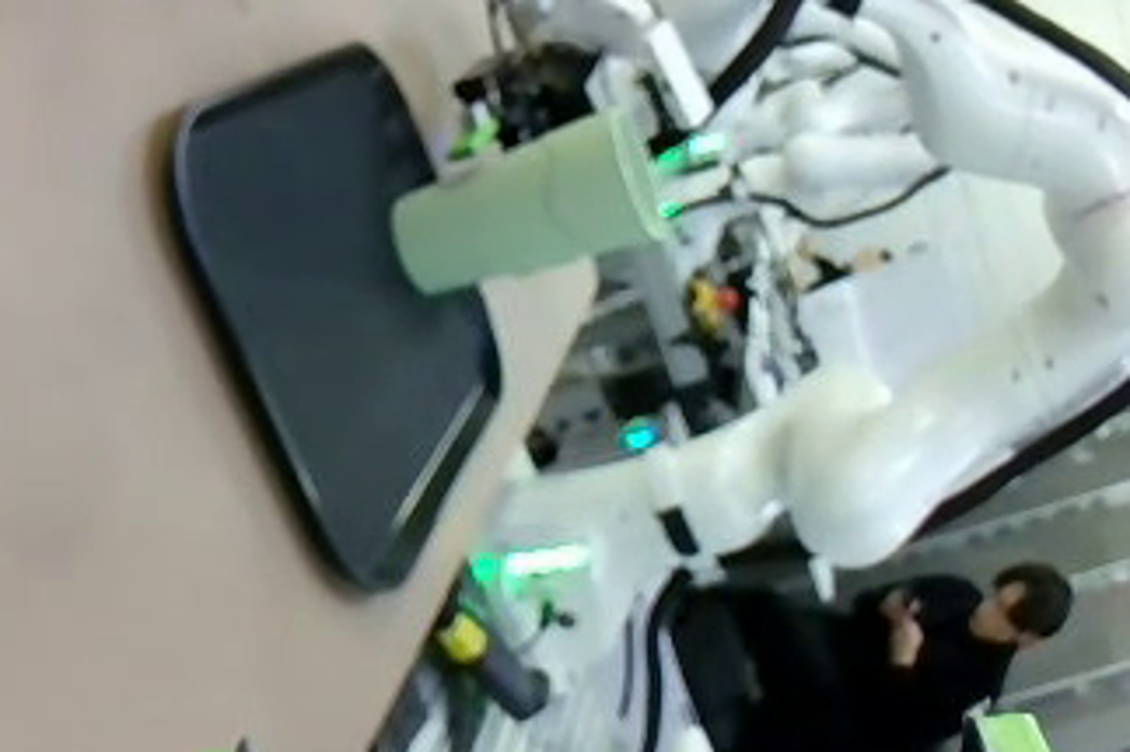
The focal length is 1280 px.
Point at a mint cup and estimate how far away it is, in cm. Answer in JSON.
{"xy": [565, 197], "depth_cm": 76.5}
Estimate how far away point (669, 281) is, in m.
2.59
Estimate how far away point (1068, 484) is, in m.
4.63
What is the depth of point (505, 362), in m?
0.95
